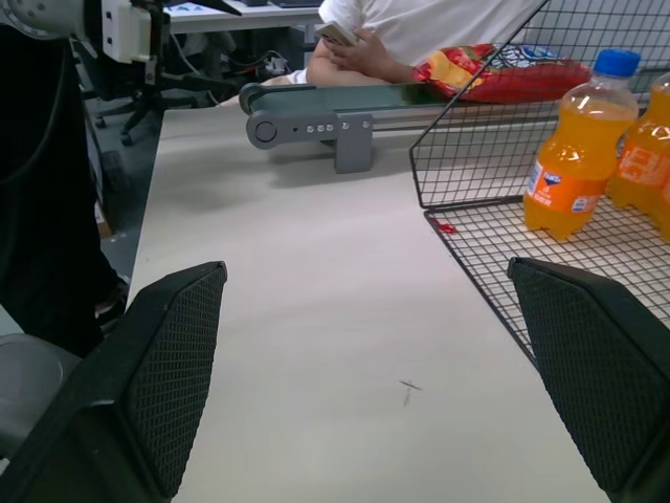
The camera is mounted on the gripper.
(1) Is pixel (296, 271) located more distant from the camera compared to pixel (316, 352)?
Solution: yes
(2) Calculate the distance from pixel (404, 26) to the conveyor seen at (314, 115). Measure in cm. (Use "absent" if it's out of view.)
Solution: 60.7
